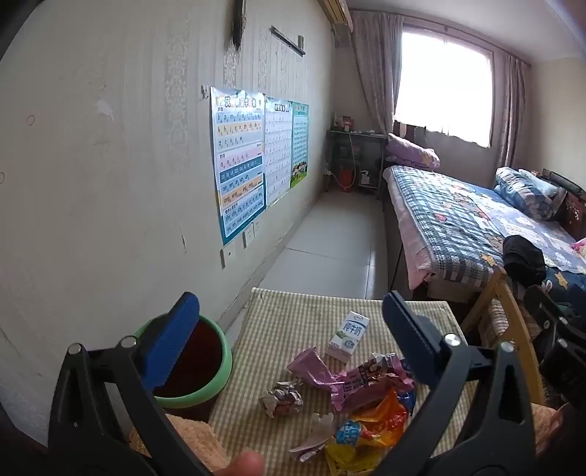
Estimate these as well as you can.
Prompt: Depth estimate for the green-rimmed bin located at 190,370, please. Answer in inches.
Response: About 19.3 in from the camera.

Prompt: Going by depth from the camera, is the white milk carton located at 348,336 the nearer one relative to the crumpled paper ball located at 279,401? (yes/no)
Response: No

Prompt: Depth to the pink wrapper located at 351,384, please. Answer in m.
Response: It's about 0.296 m away.

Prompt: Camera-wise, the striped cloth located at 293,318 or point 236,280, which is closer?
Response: The striped cloth located at 293,318, by the look of it.

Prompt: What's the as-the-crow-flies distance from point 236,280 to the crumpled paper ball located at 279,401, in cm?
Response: I get 75.9 cm.

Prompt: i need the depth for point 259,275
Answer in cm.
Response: The depth is 122.8 cm.

